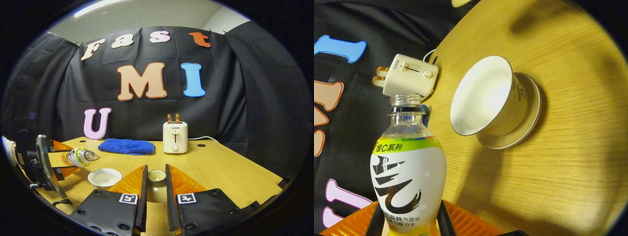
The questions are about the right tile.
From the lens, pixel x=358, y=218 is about 6.7 cm away.
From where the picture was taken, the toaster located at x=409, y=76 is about 42.1 cm away.
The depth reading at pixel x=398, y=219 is 7.8 cm.
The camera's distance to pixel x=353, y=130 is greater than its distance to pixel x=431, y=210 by 38.7 cm.
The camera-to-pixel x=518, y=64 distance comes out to 18.7 cm.
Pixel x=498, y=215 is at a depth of 12.0 cm.
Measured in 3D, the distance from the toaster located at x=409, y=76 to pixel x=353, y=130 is 34.0 cm.
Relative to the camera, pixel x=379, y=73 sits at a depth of 45.0 cm.
